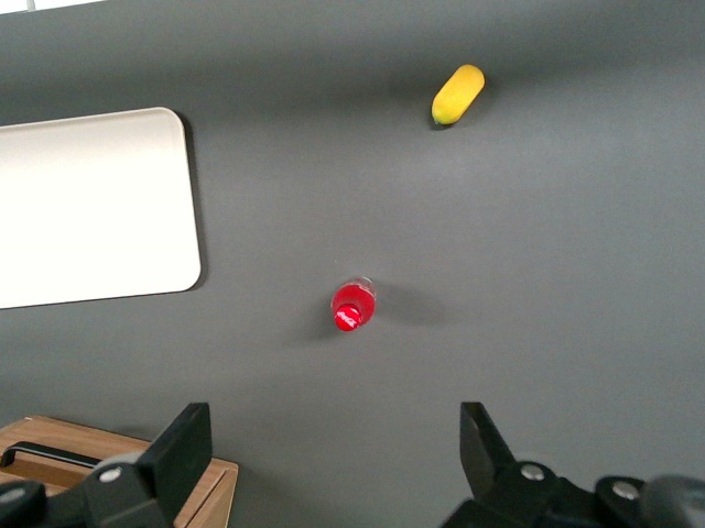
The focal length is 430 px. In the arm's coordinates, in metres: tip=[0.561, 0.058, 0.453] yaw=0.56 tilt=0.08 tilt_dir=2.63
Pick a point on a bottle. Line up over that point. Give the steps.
Bottle: at (353, 306)
Spot straight below the gripper: (363, 291)
Gap right in the picture ≈ -0.009 m
Gap up in the picture ≈ -0.009 m
Picture right, in the arm's axes = (cos(yaw), sin(yaw)) = (cos(0.56), sin(0.56)) = (0.847, 0.531)
Picture up, in the arm's axes = (-sin(yaw), cos(yaw)) = (-0.531, 0.847)
Move = gap right * picture right + gap up * picture up = -0.009 * (0.847, 0.531) + (-0.009) * (-0.531, 0.847) = (-0.003, -0.012) m
Target = tip + move = (0.561, 0.058) + (-0.003, -0.012) = (0.558, 0.046) m
Length of the move = sqrt((-0.003)^2 + (-0.012)^2) = 0.012 m
Lined up before the move (within 0.02 m)? 0.012 < 0.02, so yes
